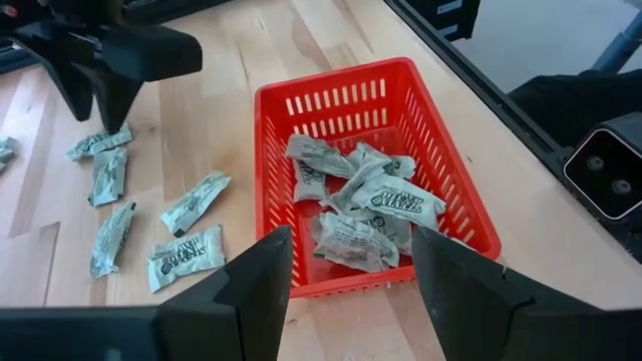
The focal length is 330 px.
Estimate the true distance between the spot at pixel (475, 202) and the spot at pixel (114, 115).
=> ~28.9cm.
What's the camera's distance to the spot at pixel (114, 115)?
=> ~27.8cm.
Give me the direct distance from the spot at pixel (412, 143) to the spot at pixel (525, 46).
=> ~164.0cm.
